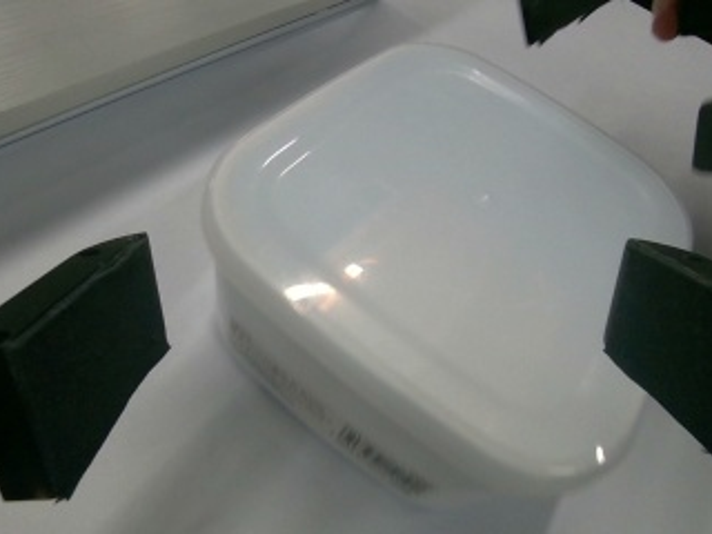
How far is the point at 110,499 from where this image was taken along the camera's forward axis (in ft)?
0.411

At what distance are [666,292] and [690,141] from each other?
0.296 metres

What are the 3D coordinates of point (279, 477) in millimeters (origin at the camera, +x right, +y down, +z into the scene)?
(-22, 61, 138)

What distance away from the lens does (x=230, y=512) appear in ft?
0.428

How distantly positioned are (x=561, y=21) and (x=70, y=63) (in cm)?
19.8

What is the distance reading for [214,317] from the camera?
0.162m

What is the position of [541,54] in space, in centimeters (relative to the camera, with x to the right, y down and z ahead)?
(12.6, -14.4, 32.7)

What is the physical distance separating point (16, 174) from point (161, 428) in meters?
0.110

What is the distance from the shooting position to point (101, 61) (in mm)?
195

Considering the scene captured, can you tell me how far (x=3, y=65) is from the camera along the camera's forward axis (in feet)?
0.593

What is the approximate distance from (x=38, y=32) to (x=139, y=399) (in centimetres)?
15.9

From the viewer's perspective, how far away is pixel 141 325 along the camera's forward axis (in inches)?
3.02

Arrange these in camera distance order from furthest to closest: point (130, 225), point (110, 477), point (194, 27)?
point (194, 27)
point (130, 225)
point (110, 477)

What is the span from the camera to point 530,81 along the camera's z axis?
0.305 metres

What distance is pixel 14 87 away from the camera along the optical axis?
0.576 ft

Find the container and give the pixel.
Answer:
[437, 256]

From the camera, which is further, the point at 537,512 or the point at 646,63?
the point at 646,63

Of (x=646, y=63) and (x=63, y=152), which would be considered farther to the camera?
(x=646, y=63)
